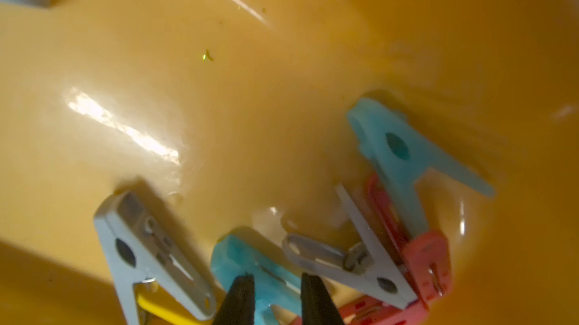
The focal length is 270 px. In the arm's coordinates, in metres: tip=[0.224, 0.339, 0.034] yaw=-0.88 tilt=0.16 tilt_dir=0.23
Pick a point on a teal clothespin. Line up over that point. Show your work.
Teal clothespin: pixel (236, 260)
Spot straight below the gripper: (277, 276)
Error right in the image ~ -0.015 m
Error up in the image ~ 0.009 m
Image right, in the arm's axes = (cos(yaw), sin(yaw)) = (cos(-0.88), sin(-0.88)) = (0.637, -0.771)
Image up, in the arm's axes = (-sin(yaw), cos(yaw)) = (0.771, 0.637)
Move = error right * image right + error up * image up = -0.015 * (0.637, -0.771) + 0.009 * (0.771, 0.637) = (-0.003, 0.017) m
New position = tip + move = (0.224, 0.339) + (-0.003, 0.017) = (0.221, 0.356) m
Length of the move = sqrt((-0.003)**2 + 0.017**2) = 0.017 m
Already lined up (within 0.02 m)? 0.017 < 0.02, so yes
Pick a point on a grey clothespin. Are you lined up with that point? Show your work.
Grey clothespin: pixel (144, 256)
Spot straight below the gripper: (277, 276)
Error right in the image ~ -0.044 m
Error up in the image ~ 0.016 m
Image right, in the arm's axes = (cos(yaw), sin(yaw)) = (cos(-0.88), sin(-0.88)) = (0.637, -0.771)
Image up, in the arm's axes = (-sin(yaw), cos(yaw)) = (0.771, 0.637)
Move = error right * image right + error up * image up = -0.044 * (0.637, -0.771) + 0.016 * (0.771, 0.637) = (-0.016, 0.044) m
New position = tip + move = (0.224, 0.339) + (-0.016, 0.044) = (0.208, 0.383) m
Length of the move = sqrt((-0.016)**2 + 0.044**2) = 0.047 m
Lined up (within 0.02 m)? 0.047 >= 0.02, so no
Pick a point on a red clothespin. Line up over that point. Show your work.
Red clothespin: pixel (423, 251)
Spot straight below the gripper: (277, 276)
Error right in the image ~ 0.051 m
Error up in the image ~ 0.013 m
Image right, in the arm's axes = (cos(yaw), sin(yaw)) = (cos(-0.88), sin(-0.88)) = (0.637, -0.771)
Image up, in the arm's axes = (-sin(yaw), cos(yaw)) = (0.771, 0.637)
Move = error right * image right + error up * image up = 0.051 * (0.637, -0.771) + 0.013 * (0.771, 0.637) = (0.043, -0.031) m
New position = tip + move = (0.224, 0.339) + (0.043, -0.031) = (0.267, 0.308) m
Length of the move = sqrt(0.043**2 + (-0.031)**2) = 0.053 m
Already lined up (within 0.02 m)? 0.053 >= 0.02, so no
